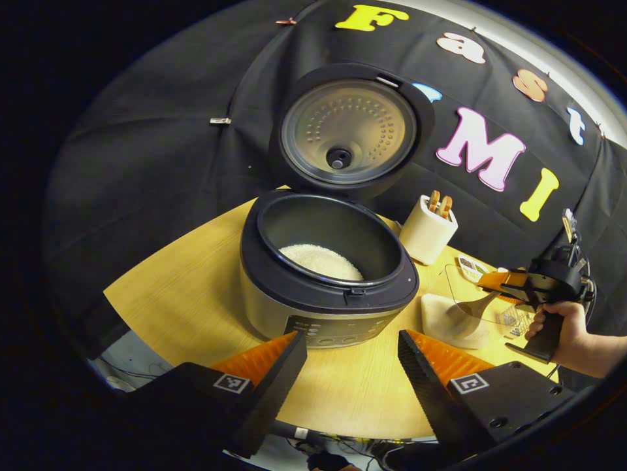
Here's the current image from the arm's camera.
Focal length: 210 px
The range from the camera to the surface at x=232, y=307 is 28.3 centimetres.
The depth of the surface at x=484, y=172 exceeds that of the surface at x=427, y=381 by 52.8 centimetres.
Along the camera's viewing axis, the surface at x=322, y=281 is 18.9 centimetres out.
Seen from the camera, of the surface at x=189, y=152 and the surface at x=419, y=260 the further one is the surface at x=189, y=152.
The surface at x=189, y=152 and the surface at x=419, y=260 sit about 92.6 centimetres from each other.
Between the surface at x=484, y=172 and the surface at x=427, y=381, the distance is 90.1 centimetres.
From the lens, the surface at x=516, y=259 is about 68.3 centimetres away.
